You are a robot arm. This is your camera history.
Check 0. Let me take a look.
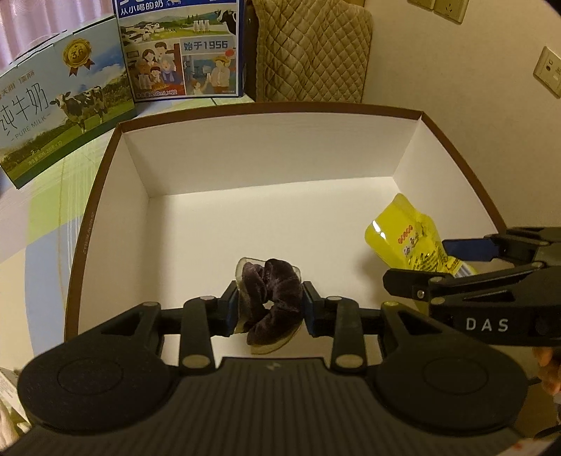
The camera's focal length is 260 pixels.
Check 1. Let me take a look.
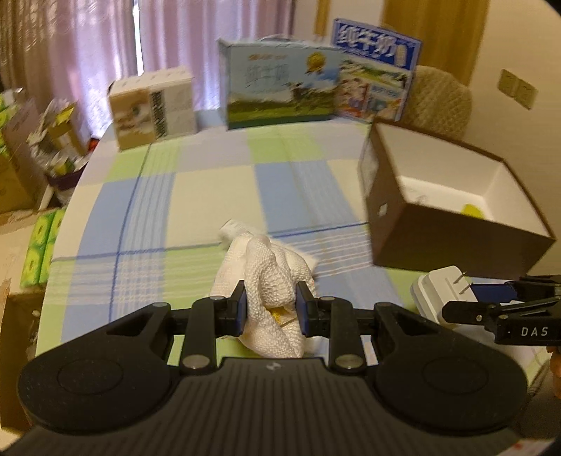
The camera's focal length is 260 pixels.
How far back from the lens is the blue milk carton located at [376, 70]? 55.0 centimeters
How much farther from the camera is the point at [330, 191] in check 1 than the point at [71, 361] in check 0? 39.8 centimeters
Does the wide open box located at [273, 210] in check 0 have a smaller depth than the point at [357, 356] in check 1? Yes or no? no
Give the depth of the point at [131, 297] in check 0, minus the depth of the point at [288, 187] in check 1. -23.8 centimeters
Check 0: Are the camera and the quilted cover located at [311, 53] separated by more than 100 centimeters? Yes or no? no
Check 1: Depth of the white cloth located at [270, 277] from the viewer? 14.5 centimeters
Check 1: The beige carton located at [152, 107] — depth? 45.3 centimeters
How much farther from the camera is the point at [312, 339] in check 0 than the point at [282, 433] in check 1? 18.5 centimeters
